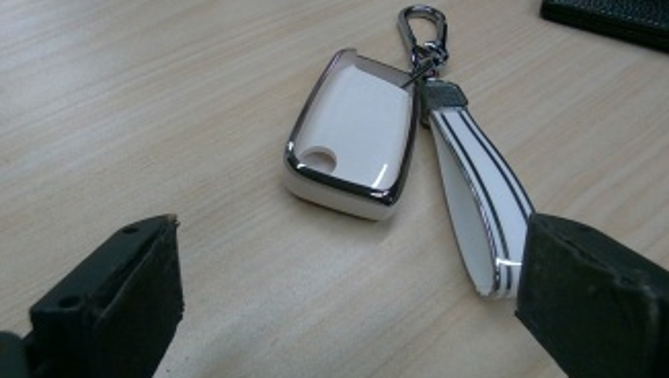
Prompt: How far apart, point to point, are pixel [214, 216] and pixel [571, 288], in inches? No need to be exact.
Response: 4 inches.

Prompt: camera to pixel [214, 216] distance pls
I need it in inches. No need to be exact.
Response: 6 inches.

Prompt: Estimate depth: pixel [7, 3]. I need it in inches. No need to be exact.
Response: 8 inches.

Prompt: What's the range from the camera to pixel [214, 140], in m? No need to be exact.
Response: 0.16 metres.

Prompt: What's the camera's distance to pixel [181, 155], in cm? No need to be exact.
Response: 16 centimetres.

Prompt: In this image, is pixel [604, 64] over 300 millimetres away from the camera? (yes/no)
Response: No.

